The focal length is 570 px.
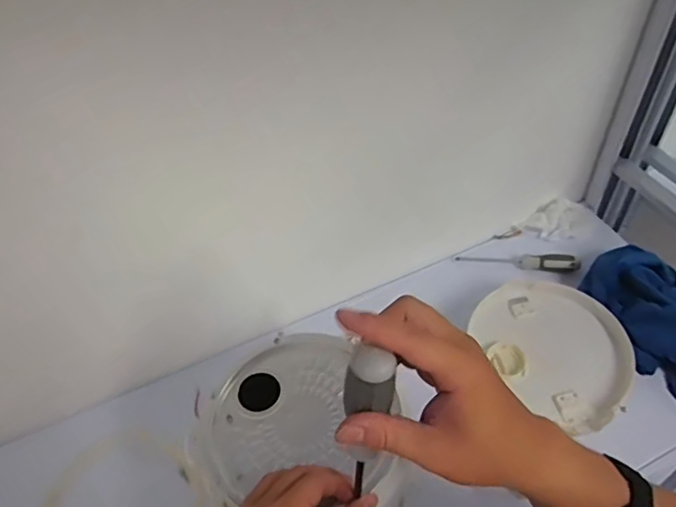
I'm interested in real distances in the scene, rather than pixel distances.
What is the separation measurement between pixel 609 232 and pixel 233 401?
0.70 meters

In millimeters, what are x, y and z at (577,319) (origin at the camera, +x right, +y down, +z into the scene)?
(333, 92, 780)

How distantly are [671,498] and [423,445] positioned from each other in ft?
0.71

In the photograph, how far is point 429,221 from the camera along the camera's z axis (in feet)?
3.26

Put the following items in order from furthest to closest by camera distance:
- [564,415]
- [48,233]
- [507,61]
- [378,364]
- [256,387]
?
[507,61] → [48,233] → [564,415] → [256,387] → [378,364]

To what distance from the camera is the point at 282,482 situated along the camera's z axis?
1.492 feet

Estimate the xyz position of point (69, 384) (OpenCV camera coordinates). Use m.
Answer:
(-0.357, 0.174, 0.770)

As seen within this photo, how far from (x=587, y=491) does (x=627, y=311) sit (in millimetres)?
468

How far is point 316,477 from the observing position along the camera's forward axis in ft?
1.52

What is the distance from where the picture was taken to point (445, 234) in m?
1.01

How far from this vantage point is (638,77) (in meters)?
0.82

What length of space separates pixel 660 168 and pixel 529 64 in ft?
0.89

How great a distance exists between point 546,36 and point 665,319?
0.44m

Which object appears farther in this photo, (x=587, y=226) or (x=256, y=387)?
(x=587, y=226)

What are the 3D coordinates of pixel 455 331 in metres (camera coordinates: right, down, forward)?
(0.075, 0.050, 0.359)

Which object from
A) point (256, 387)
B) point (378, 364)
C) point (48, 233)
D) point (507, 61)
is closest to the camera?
point (378, 364)

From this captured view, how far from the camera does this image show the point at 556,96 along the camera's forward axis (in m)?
0.88

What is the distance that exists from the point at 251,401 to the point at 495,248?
508mm

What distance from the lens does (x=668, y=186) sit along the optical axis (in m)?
0.87

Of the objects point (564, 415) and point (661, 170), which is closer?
point (564, 415)

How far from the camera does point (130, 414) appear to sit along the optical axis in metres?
0.76

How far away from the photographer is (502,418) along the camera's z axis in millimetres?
343

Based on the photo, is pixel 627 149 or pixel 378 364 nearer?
pixel 378 364
